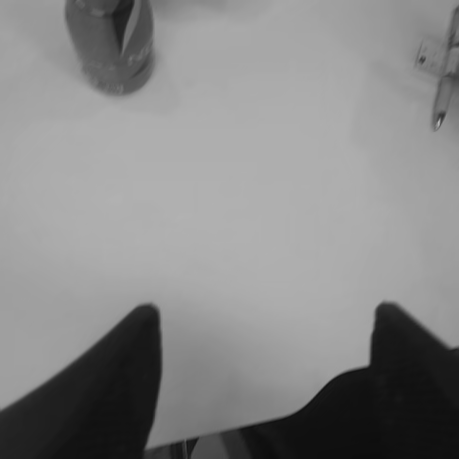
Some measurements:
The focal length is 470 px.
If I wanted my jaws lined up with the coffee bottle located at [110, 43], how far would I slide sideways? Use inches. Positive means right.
-4.0
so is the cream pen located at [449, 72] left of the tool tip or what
No.
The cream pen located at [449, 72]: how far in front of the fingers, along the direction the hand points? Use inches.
15.0
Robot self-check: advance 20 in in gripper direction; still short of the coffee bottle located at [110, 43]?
No.
